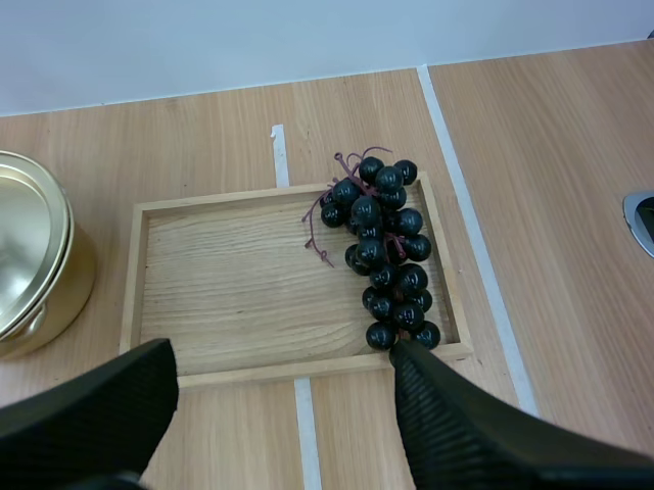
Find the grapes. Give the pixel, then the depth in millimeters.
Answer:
(386, 245), 300 millimeters

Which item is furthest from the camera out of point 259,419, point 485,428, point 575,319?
point 575,319

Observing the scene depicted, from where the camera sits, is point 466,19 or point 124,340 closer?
point 124,340

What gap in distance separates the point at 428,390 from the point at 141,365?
69mm

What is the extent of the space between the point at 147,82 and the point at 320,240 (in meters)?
0.255

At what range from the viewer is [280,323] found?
315 mm

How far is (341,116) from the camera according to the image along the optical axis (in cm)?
40.9

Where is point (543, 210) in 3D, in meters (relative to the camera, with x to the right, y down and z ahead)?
(0.194, -0.035, 0.357)

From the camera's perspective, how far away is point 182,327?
0.315 m

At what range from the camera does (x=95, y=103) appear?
0.425 metres

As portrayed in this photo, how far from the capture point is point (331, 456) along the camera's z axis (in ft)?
0.924

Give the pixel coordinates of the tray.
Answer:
(234, 292)

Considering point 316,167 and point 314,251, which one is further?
point 316,167

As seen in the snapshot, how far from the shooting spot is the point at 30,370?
31.3cm

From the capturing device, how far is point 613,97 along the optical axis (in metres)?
0.407

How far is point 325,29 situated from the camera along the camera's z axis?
0.379 m

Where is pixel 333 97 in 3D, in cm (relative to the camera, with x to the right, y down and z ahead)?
(0.4, -16.1, 42.0)

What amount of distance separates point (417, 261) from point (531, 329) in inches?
4.36

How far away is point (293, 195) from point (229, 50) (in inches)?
6.61
